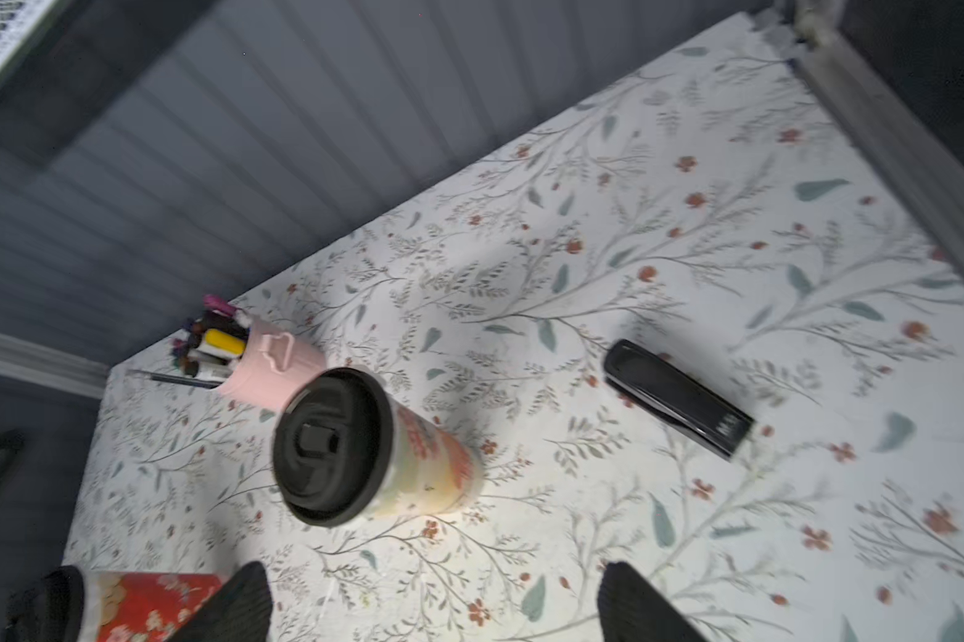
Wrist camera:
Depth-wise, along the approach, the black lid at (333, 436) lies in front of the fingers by 12.9 cm.
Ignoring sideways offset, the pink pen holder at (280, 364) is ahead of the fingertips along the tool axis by 34.9 cm.
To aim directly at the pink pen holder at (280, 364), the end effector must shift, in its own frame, down.
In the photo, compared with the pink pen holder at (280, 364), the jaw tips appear lower.
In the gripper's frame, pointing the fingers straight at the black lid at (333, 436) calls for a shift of 6.3 cm left and 5.9 cm down.
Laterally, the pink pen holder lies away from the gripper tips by 18.5 cm left.
